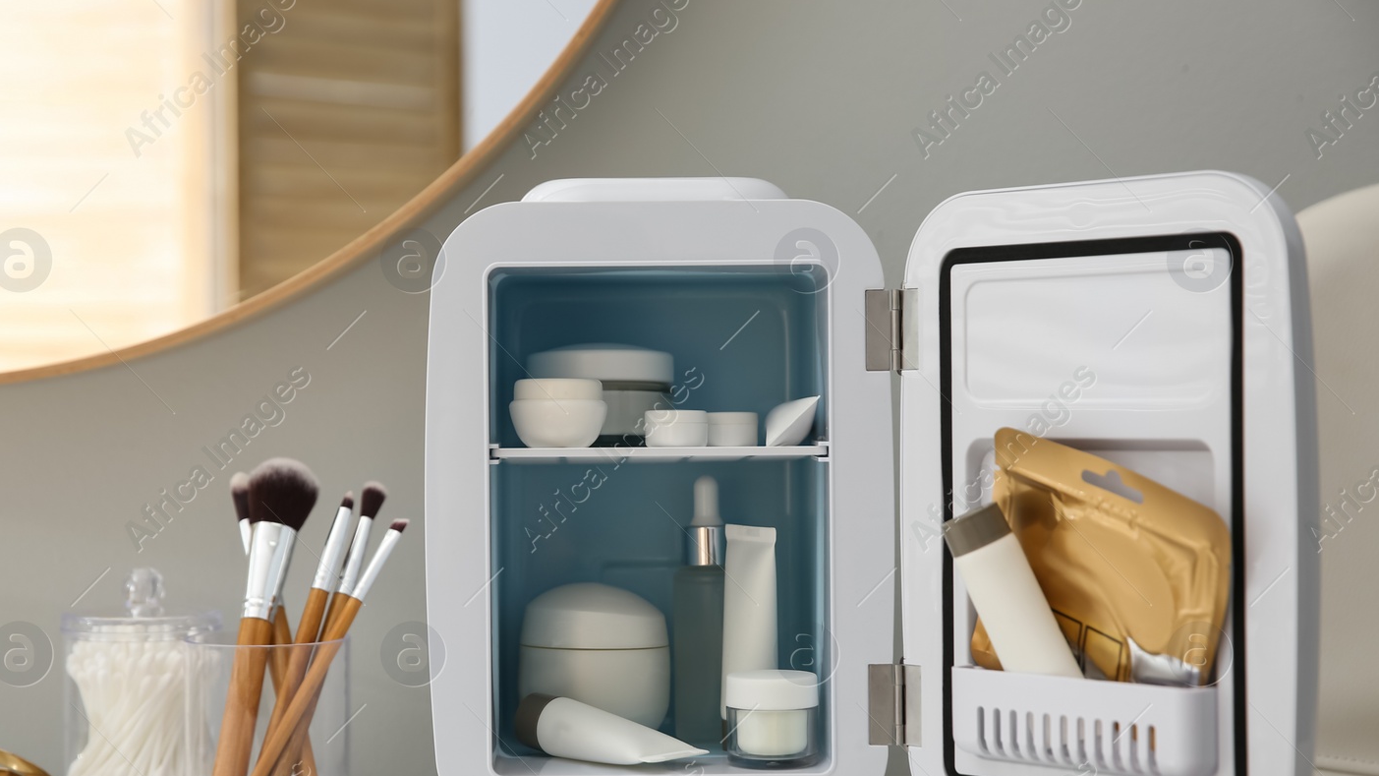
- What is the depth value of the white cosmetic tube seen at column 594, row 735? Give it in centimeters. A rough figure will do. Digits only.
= 71
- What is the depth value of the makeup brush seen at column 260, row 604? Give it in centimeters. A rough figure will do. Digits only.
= 73
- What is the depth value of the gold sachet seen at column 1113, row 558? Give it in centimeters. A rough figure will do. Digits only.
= 63
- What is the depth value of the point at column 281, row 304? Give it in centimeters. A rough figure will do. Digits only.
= 86
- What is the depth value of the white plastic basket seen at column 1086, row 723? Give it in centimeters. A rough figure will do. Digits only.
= 62
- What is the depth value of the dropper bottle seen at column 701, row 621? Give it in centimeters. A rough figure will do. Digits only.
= 76
